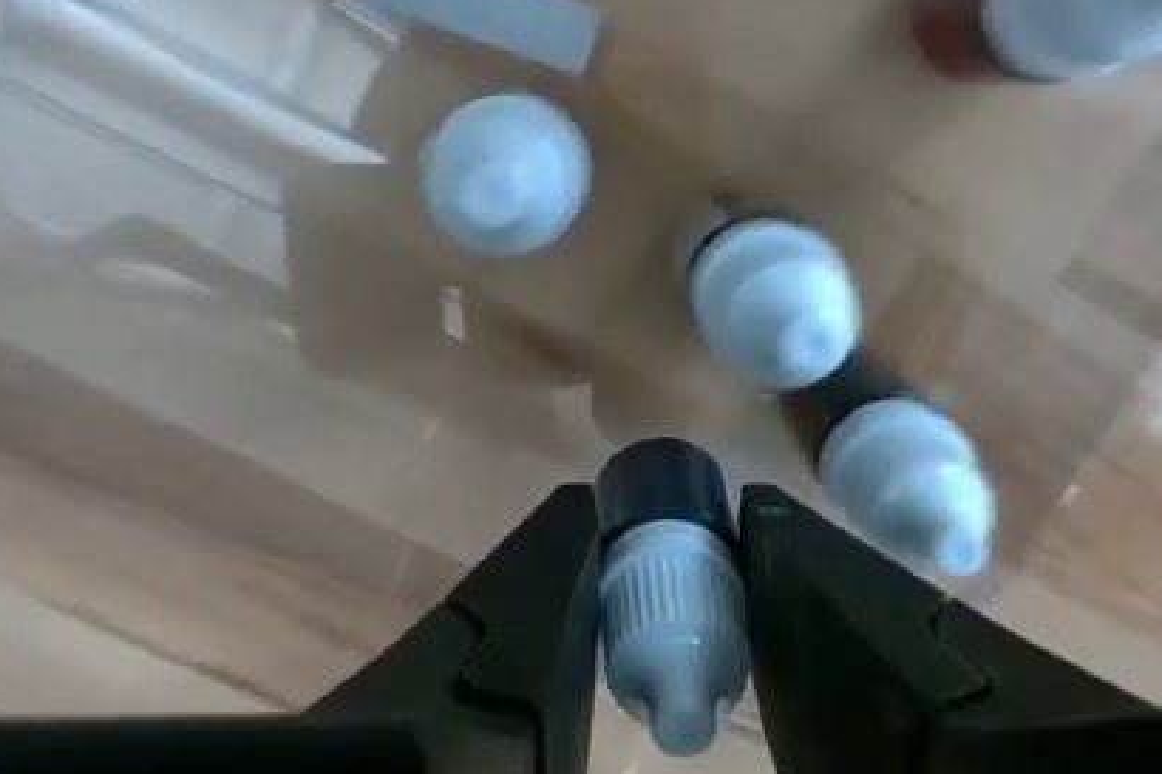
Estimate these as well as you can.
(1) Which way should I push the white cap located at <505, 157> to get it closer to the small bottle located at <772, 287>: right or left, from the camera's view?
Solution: Right.
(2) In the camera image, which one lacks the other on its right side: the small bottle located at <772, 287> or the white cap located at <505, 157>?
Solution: The small bottle.
